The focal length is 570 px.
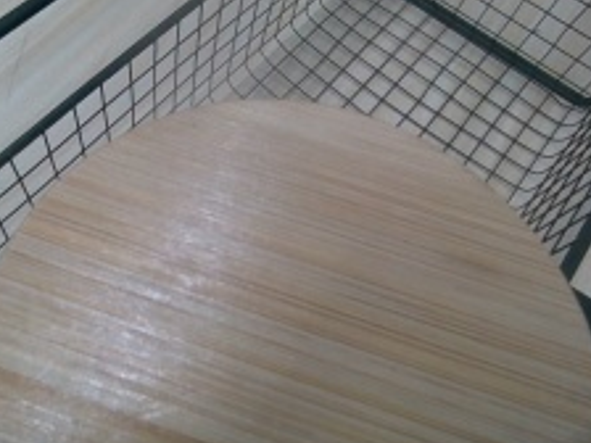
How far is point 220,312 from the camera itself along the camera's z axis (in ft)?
0.214

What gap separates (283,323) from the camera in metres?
0.066

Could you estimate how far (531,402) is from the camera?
2.65 inches

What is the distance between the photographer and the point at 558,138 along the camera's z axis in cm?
31.5

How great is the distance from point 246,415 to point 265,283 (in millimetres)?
15

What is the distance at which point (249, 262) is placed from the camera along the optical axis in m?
0.069

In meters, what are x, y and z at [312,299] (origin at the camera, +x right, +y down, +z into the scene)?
(0.002, 0.009, 0.068)

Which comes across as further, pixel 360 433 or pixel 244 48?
pixel 244 48

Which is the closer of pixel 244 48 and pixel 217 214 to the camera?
pixel 217 214

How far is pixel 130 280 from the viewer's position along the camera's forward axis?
6.5 centimetres

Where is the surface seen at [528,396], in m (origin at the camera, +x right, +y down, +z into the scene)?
(0.026, 0.020, 0.067)

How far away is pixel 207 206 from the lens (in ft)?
0.233

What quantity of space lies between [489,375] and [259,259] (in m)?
0.029

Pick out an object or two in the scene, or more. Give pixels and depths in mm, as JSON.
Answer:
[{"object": "round wooden disc", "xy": [288, 352], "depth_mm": 65}]

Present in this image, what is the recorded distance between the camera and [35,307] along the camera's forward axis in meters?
0.062

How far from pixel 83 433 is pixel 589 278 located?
0.272 m
